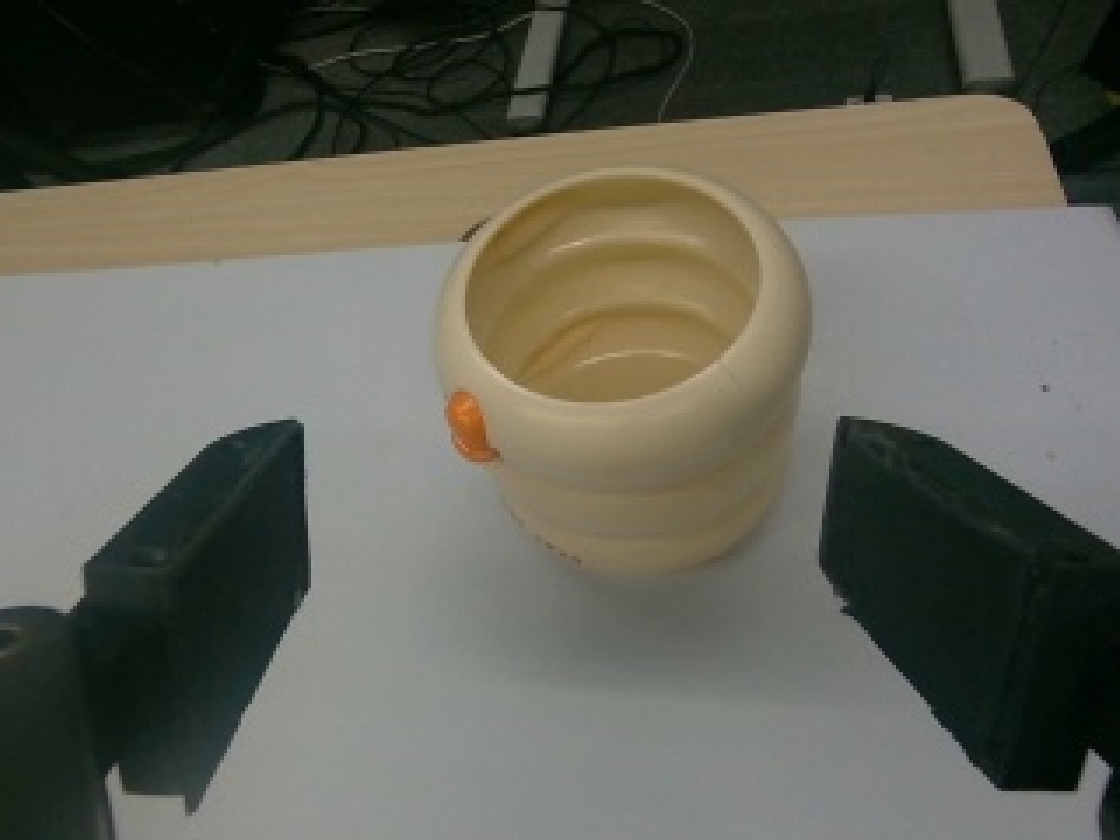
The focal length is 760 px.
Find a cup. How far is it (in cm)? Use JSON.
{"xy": [621, 330], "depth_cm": 26.7}
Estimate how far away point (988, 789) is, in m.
0.203
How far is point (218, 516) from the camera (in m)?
0.073
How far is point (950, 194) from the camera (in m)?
0.331
